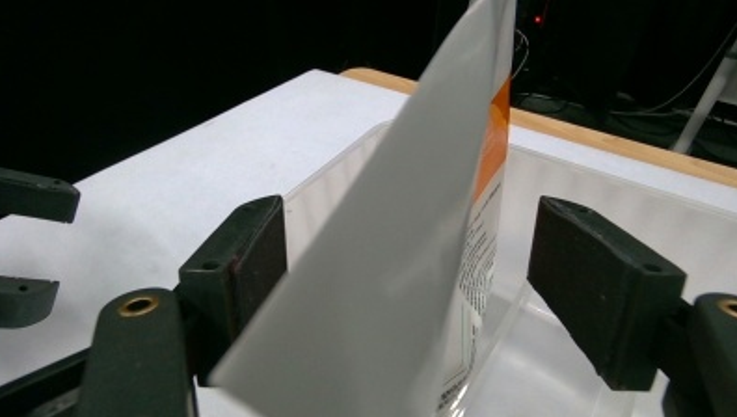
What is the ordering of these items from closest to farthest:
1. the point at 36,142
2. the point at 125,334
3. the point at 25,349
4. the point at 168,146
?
the point at 125,334
the point at 25,349
the point at 168,146
the point at 36,142

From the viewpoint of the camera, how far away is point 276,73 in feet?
3.89

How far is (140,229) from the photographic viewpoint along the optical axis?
0.29m

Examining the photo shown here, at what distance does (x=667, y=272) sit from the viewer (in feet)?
0.23

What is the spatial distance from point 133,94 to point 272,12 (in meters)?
0.45

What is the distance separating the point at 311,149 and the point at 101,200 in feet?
0.56

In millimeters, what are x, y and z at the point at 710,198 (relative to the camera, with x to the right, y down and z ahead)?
(257, -8, 298)

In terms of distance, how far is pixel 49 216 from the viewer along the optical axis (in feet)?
0.69

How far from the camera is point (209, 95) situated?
1.01 m

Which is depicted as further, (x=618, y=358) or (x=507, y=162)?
(x=507, y=162)

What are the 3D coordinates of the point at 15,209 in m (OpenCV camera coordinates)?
(-0.176, 0.000, 0.202)

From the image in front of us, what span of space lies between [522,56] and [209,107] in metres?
1.33

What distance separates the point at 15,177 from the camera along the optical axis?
196 mm

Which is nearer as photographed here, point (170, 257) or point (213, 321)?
point (213, 321)

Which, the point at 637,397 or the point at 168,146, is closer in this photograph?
the point at 637,397

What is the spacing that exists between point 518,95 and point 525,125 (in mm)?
1562

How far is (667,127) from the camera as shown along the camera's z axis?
64.30 inches

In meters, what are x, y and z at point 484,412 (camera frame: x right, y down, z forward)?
(0.054, 0.095, 0.186)

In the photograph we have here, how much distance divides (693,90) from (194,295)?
2044 millimetres

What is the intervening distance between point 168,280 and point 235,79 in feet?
3.04

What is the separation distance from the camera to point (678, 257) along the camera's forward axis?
167mm

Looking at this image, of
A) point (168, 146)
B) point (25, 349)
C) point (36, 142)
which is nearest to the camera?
point (25, 349)

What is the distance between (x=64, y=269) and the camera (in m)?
0.26
